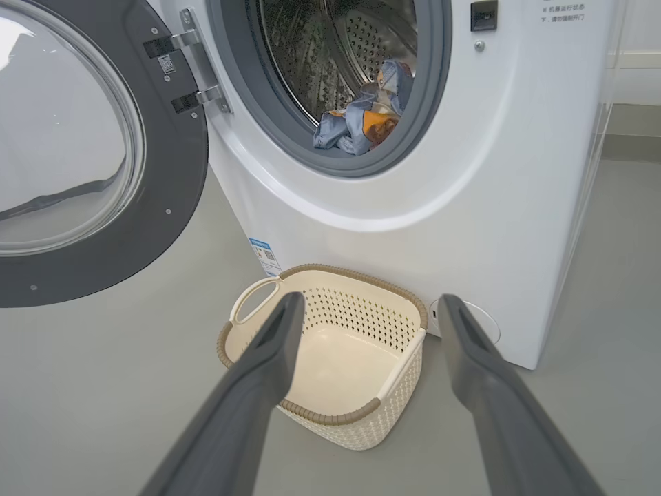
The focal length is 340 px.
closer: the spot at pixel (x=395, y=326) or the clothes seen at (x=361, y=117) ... clothes seen at (x=361, y=117)
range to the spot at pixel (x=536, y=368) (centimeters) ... 43.9
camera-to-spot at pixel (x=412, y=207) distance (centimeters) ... 40.7
